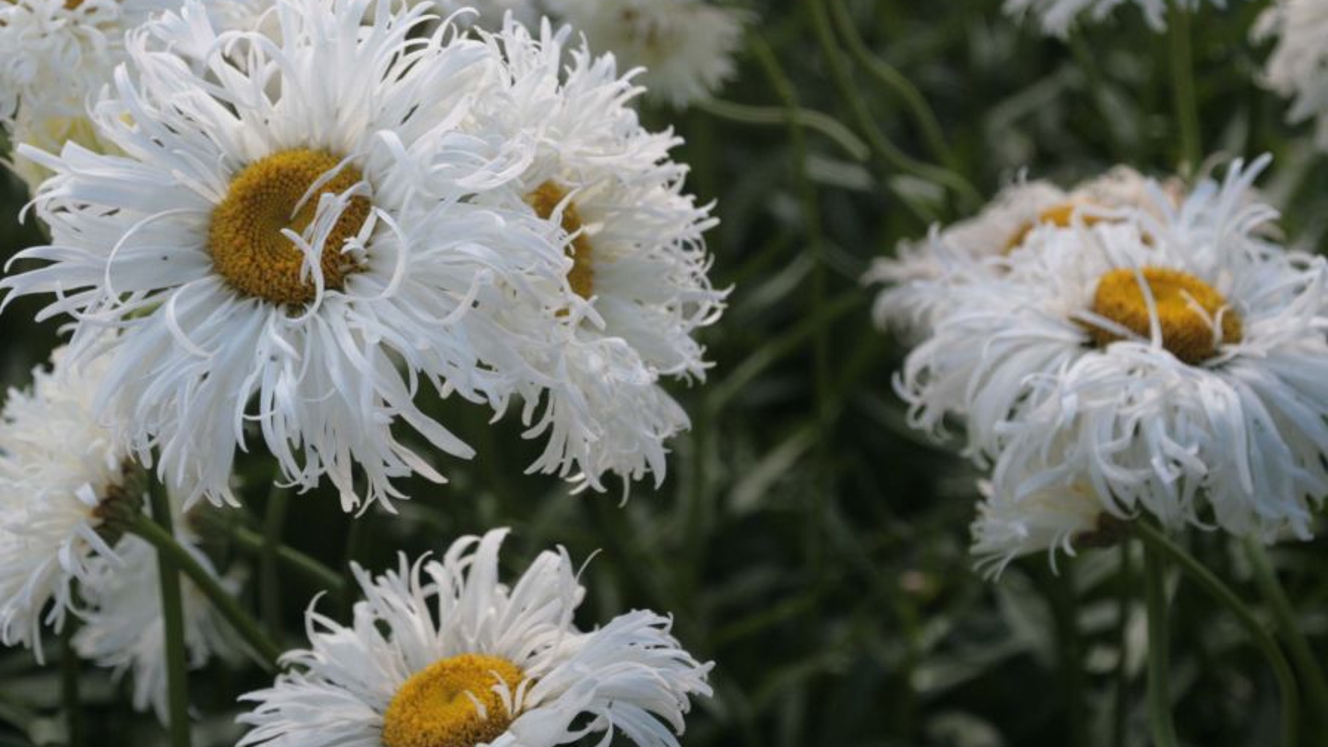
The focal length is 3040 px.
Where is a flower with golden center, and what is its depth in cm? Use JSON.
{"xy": [449, 744], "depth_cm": 51.3}
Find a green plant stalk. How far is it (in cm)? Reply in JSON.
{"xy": [180, 737], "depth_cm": 57.9}
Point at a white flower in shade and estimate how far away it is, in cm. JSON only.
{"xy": [288, 242], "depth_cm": 51.0}
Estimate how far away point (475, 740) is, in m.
0.513
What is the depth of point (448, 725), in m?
0.515
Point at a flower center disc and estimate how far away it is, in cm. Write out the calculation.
Location: (279, 212)
Edges: (233, 286), (340, 159)
Span in the image = √((340 − 233)² + (286 − 159)²) = 166 px
Actual span ≈ 2.8 cm
Distance = focal length × actual span / span in the image = 3040 × 2.8 / 166 = 51.3 cm
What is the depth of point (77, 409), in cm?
59.0
